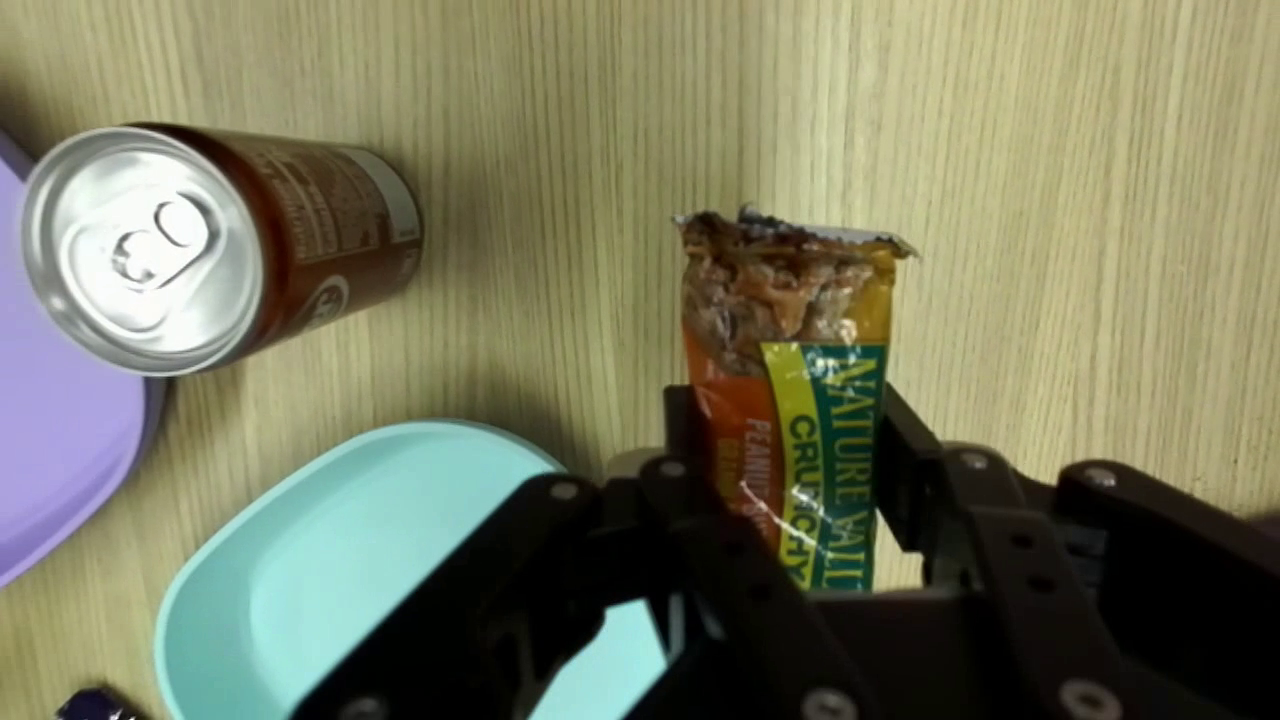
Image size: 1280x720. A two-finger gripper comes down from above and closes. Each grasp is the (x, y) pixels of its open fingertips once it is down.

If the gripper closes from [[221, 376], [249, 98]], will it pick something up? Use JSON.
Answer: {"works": true}

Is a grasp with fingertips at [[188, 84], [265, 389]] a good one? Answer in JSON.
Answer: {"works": true}

